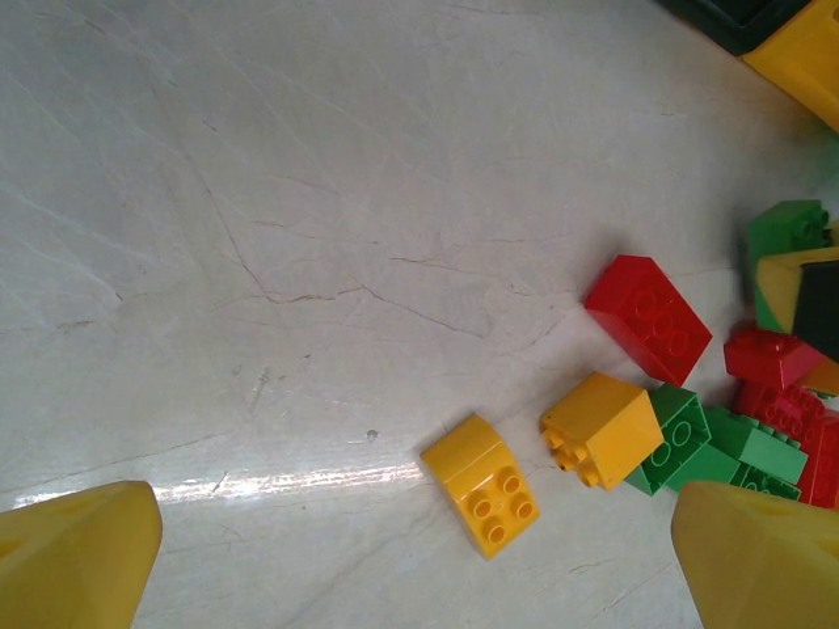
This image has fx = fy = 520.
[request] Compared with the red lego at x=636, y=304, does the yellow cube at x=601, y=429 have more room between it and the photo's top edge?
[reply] yes
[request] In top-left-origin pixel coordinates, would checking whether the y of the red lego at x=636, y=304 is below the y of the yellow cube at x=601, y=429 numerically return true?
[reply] yes
